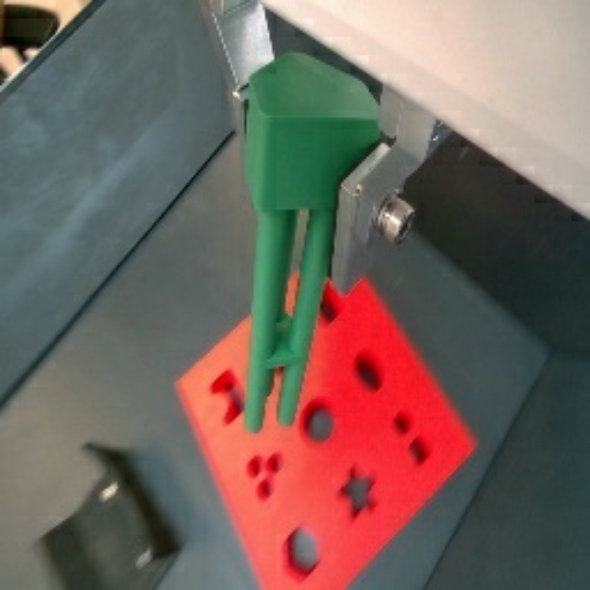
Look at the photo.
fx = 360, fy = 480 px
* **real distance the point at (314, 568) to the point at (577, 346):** 13 inches
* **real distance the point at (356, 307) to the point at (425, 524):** 7 inches
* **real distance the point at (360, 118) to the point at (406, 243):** 16 inches
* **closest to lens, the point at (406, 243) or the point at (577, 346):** the point at (577, 346)
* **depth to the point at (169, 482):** 17 inches
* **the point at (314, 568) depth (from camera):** 14 inches
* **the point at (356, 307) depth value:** 16 inches
